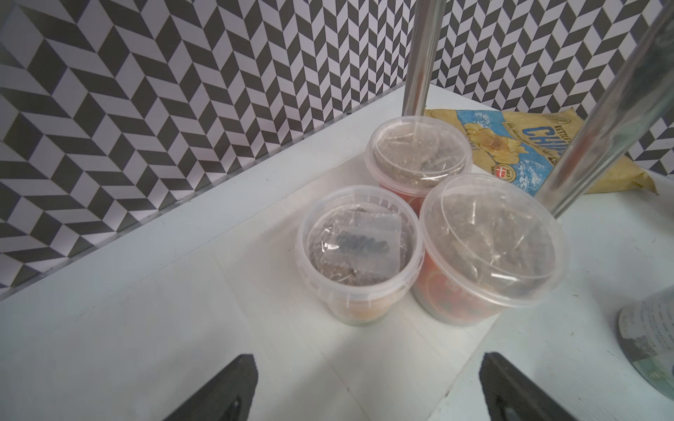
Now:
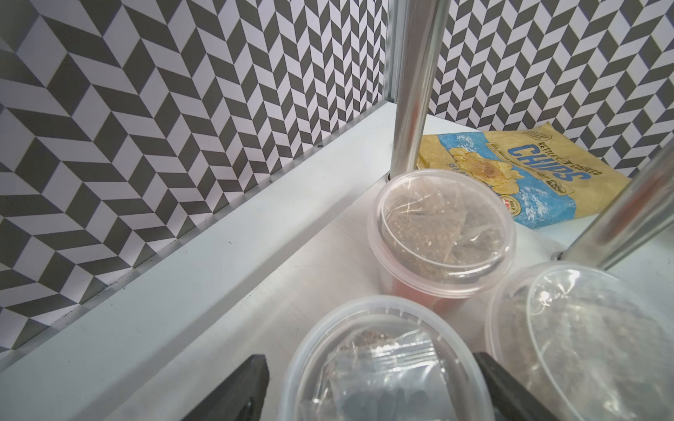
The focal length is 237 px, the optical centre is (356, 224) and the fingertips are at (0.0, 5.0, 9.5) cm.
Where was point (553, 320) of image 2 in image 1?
[464, 205]
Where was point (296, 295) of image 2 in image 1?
[311, 203]
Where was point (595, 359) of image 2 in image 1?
[485, 225]
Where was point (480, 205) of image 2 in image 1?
[451, 144]
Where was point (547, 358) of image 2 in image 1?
[453, 223]
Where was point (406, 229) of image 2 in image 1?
[392, 153]
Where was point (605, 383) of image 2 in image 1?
[487, 238]
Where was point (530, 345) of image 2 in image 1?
[442, 215]
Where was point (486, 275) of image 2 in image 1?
[438, 182]
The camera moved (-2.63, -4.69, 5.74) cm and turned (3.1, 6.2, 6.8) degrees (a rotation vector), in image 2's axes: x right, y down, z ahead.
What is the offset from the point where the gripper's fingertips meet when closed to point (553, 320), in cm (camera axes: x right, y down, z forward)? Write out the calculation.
In image 1: (464, 205)
Lens distortion: small
Without the rotation = (464, 205) rotated by (-3.1, -6.2, -6.8) degrees = (432, 208)
Disparity in x = 432 - 553 = -121 px
Pixels from centre = 432 - 356 = 76 px
Depth = (focal length · move right - pixels from centre · move ahead) / disparity = (237 · (-2.63) - 76 · 5.74) / (-121) = (-623.31 - 436.24) / (-121) = -1059.55 / (-121) = 8.8 cm
Right of the camera ≈ 7.3 cm
Down from the camera ≈ 3.3 cm
Offset = (right, down, depth) - fingertips = (7.3, 3.3, 8.8) - (0.0, 5.0, 9.5) = (7.3, -1.7, -0.7) cm
Between the fingers? no
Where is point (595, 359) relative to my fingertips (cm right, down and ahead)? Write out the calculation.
In image 1: (485, 225)
Lens distortion: small
Without the rotation = (485, 225) rotated by (-3.1, -6.2, -6.8) degrees = (454, 224)
Disparity in x = 454 - 595 = -141 px
Pixels from centre = 454 - 356 = 98 px
Depth = (focal length · move right - pixels from centre · move ahead) / disparity = (237 · (-2.63) - 98 · 5.74) / (-141) = (-623.31 - 562.52) / (-141) = -1185.83 / (-141) = 8.4 cm
Right of the camera ≈ 8.6 cm
Down from the camera ≈ 4.5 cm
Offset = (right, down, depth) - fingertips = (8.6, 4.5, 8.4) - (0.0, 5.0, 9.5) = (8.6, -0.5, -1.1) cm
Between the fingers? no
